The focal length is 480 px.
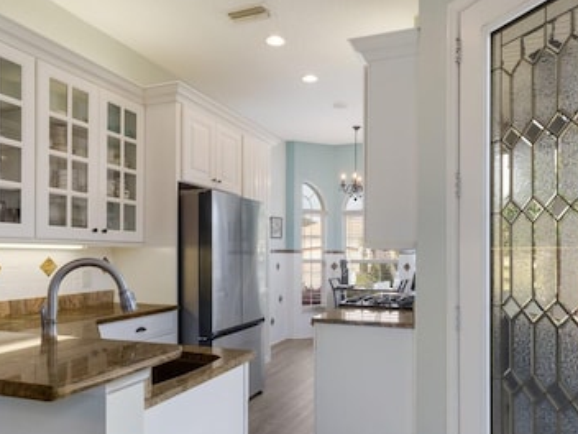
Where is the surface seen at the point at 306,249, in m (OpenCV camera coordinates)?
(0.28, 0.52, 7.53)

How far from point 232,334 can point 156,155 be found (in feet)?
4.86

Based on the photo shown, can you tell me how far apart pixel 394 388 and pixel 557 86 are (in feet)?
5.31

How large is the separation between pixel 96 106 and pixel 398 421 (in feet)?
8.75

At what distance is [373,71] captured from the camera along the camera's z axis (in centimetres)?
266

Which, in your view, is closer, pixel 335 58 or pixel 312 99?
pixel 335 58

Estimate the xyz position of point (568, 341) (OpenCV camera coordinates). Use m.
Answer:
(0.98, 0.43, 1.60)

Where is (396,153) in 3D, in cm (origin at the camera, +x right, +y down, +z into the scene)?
(58, -33, 257)

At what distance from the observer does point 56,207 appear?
291 cm

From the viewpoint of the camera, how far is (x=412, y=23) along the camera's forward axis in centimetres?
362

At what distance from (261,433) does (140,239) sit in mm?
1642

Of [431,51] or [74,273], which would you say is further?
[74,273]

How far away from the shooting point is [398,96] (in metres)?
2.60

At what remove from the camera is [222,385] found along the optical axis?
148cm

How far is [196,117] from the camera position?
3797mm

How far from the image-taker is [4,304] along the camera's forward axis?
2.88m

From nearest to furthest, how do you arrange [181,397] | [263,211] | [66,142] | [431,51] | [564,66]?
[181,397]
[564,66]
[431,51]
[66,142]
[263,211]

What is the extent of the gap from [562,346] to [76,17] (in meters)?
3.51

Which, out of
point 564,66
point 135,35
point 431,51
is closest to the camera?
point 564,66

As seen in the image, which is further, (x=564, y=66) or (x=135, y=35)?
(x=135, y=35)

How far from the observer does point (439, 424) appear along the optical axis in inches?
86.1

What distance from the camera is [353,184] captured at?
6.63 metres

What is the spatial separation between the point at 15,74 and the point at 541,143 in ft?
8.58
